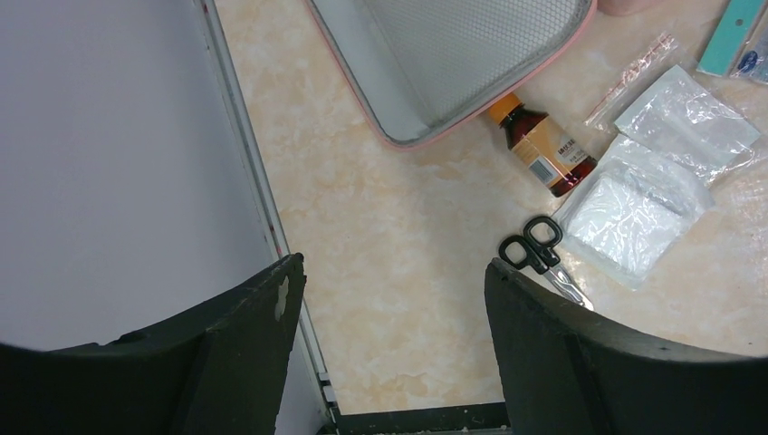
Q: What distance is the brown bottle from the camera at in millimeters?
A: 323 millimetres
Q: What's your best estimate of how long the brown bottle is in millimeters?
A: 97 millimetres
